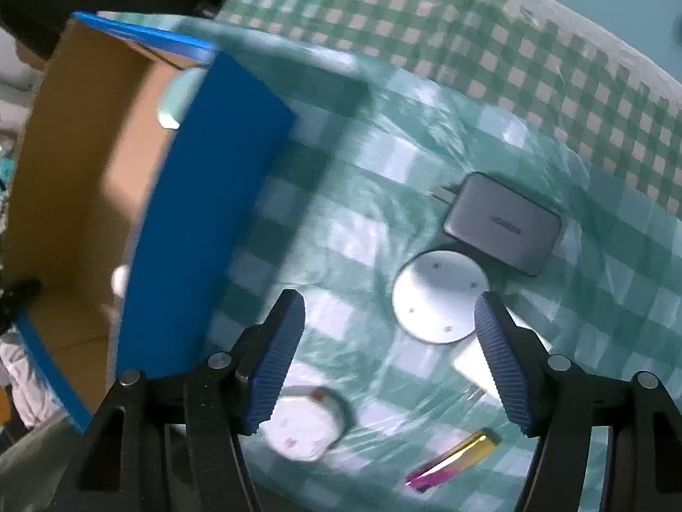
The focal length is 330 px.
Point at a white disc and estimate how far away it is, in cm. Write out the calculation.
Location: (437, 304)
Endpoints: (421, 341), (453, 251)
Apparent size = √((453 − 421)² + (341 − 251)²) = 96 px
Real size ≈ 5.7 cm
Depth = focal length × real size / apparent size = 330 × 5.7 / 96 = 19.6 cm
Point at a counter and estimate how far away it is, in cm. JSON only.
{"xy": [641, 243], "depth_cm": 19.7}
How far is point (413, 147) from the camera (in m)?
0.217
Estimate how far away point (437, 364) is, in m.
0.211
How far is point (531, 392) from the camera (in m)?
0.065
